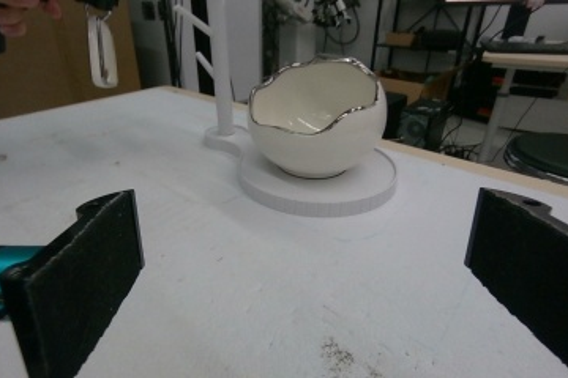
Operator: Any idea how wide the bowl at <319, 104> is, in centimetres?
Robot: Maybe 12.5cm.
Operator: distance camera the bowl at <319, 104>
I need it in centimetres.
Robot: The camera is 37.8cm from the bowl at <319, 104>.
